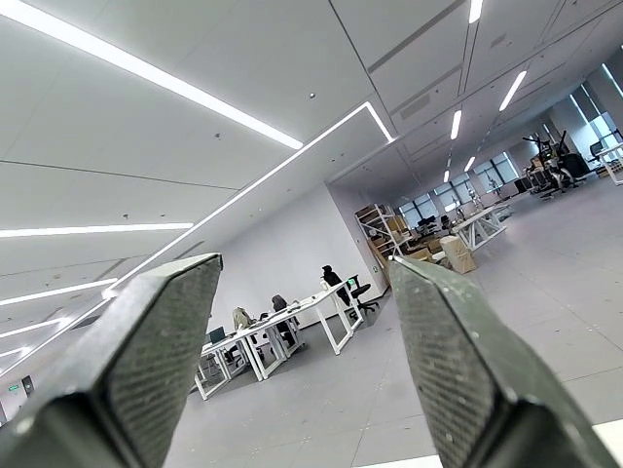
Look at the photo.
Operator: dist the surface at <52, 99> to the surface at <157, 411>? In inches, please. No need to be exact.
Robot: 96
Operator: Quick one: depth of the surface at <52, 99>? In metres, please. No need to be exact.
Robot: 1.75
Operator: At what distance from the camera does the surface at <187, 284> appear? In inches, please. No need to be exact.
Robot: 3
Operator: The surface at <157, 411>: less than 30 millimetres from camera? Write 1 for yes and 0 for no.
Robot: 0
